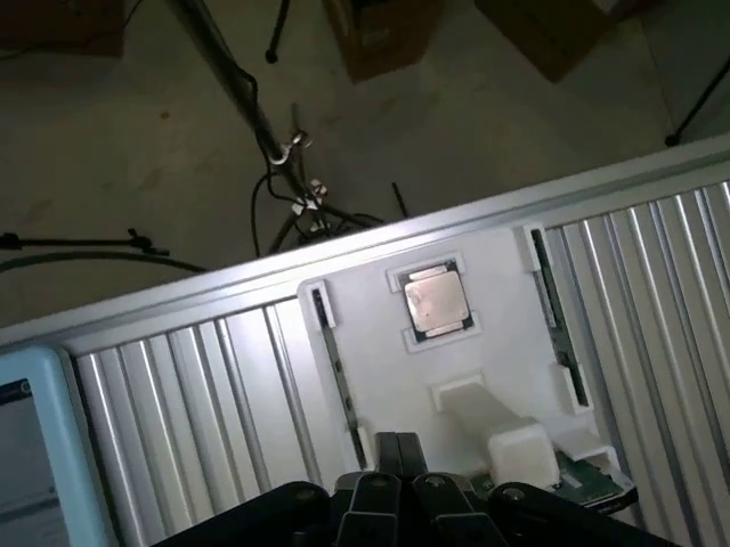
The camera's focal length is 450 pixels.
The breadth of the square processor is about 0.043 m.
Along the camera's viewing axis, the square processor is 0.336 m out.
